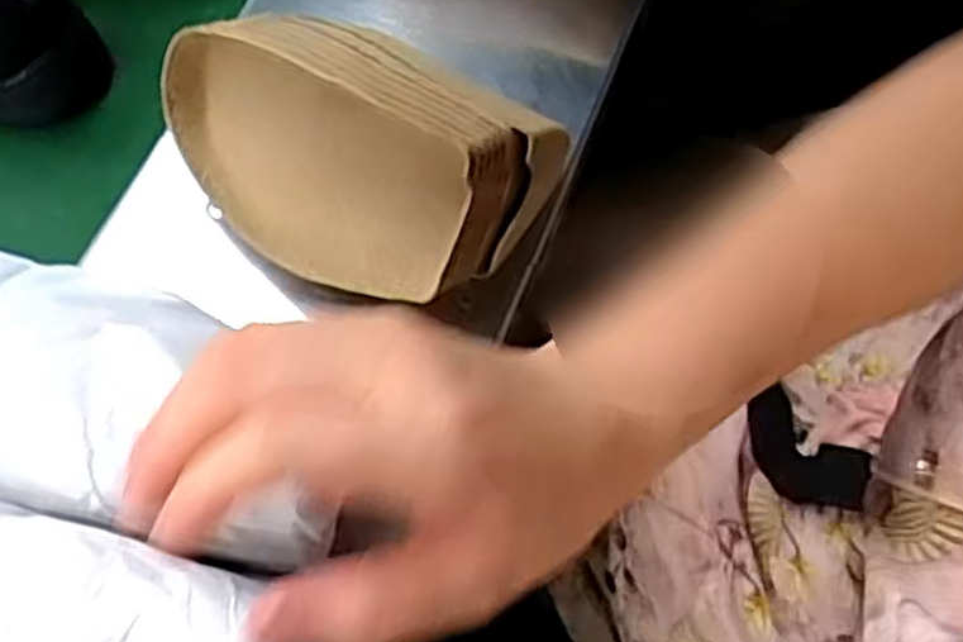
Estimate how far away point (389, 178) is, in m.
0.452
